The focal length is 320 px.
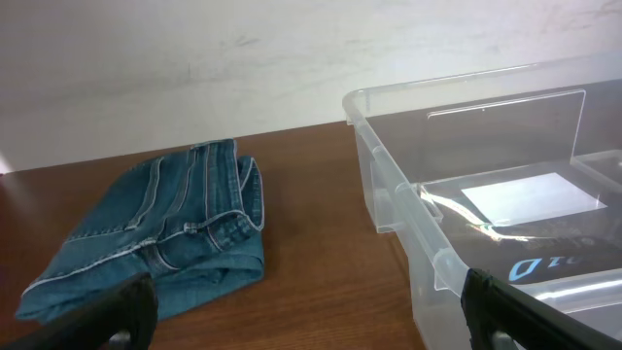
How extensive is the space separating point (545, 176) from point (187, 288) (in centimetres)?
43.4

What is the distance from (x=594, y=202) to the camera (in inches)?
13.50

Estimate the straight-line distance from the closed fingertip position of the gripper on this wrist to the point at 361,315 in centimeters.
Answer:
19.7

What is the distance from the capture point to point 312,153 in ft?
1.737

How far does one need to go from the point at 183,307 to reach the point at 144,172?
0.662 feet

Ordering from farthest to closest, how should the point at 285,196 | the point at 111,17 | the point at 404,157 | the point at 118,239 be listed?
the point at 111,17, the point at 285,196, the point at 404,157, the point at 118,239

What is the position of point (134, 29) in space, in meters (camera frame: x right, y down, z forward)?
(-0.294, -0.242, 0.517)

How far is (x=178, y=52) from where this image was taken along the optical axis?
1.773 feet

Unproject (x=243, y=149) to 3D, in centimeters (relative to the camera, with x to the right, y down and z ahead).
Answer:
(-12.5, -4.8, 57.5)

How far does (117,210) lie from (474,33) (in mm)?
632

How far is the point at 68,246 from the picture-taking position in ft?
1.036

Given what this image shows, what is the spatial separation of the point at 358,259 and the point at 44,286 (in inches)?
11.36

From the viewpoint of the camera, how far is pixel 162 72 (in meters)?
0.555

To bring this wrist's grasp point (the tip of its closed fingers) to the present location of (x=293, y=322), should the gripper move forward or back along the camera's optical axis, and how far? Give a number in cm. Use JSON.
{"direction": "forward", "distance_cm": 17.6}

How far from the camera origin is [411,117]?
368 millimetres

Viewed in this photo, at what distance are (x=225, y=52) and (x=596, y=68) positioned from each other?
52.0 cm

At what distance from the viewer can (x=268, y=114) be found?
0.610 m

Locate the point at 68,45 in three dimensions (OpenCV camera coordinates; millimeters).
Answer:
(-407, -218, 521)

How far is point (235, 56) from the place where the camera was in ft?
1.813

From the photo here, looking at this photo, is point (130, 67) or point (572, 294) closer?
point (572, 294)

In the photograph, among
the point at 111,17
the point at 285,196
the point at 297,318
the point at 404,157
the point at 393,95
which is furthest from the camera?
the point at 111,17

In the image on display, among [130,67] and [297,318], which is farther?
[130,67]

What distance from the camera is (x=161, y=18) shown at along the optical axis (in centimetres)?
51.3

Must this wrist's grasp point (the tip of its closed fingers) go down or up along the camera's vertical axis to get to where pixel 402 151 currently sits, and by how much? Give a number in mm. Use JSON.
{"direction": "up", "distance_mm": 64}

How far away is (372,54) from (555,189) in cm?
35.7

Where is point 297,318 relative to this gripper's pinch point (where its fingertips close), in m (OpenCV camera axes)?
(-0.012, 0.090, 0.178)

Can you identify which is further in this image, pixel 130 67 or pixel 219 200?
pixel 130 67
